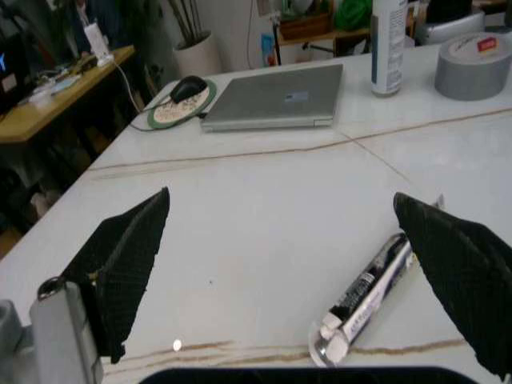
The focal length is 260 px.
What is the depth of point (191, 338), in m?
0.314
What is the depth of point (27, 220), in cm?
185.6
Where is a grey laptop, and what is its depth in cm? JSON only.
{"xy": [272, 96], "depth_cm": 59.5}
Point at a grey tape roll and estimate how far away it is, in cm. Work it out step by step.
Position in the image: (472, 68)
Opposite edges: (473, 33), (473, 100)
Size in pixels = 100 - 33 = 67 px
Physical size ≈ 11.0 cm
Depth = focal length × physical size / size in pixels = 260 × 11.0 / 67 = 42.7 cm
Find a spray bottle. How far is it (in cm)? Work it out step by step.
Position in the image: (390, 37)
Opposite edges: (372, 46), (403, 49)
Size in pixels = √((403 - 372)² + (49 - 46)²) = 31 px
Physical size ≈ 5.2 cm
Depth = focal length × physical size / size in pixels = 260 × 5.2 / 31 = 43.6 cm
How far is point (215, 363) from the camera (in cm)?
28.0
